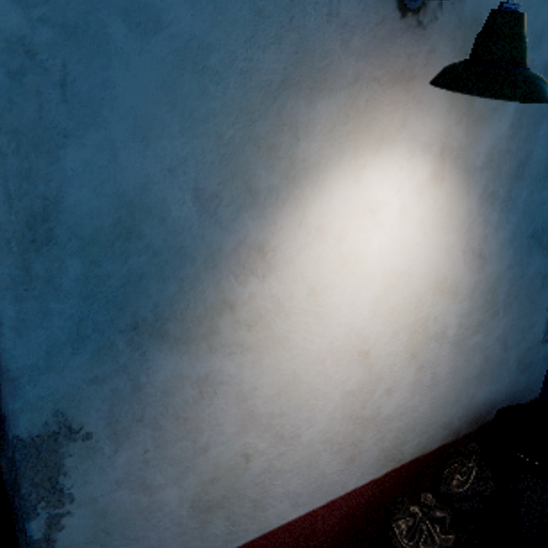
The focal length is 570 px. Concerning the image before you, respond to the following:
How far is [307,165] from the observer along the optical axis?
7.75ft

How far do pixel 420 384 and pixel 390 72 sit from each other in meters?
1.96

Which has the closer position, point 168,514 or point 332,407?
point 168,514

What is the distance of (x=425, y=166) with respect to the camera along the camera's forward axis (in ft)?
8.91

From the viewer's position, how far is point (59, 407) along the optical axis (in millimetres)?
2282

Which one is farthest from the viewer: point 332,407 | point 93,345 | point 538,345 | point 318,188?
point 538,345

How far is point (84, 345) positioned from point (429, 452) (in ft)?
8.58

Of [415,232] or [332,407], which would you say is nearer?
[415,232]

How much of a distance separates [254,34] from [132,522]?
85.2 inches

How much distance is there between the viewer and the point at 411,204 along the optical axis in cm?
278

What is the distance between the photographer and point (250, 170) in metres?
2.24

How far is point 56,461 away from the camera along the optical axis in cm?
238

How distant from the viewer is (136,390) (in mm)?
2423

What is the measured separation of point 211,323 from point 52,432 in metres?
0.71

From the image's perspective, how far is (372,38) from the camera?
2.25 metres

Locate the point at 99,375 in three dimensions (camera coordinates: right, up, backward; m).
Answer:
(-0.66, -0.38, -2.31)

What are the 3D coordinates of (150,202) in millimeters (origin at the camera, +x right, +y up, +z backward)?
(-432, 261, -2095)

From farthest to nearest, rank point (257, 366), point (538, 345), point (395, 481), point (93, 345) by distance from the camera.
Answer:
point (538, 345), point (395, 481), point (257, 366), point (93, 345)

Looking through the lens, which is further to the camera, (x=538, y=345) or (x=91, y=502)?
(x=538, y=345)

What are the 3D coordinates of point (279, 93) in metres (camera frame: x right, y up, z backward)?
(0.03, 0.69, -2.15)

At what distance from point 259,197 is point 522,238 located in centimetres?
194

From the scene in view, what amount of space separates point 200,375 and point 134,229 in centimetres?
77

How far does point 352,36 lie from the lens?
220cm
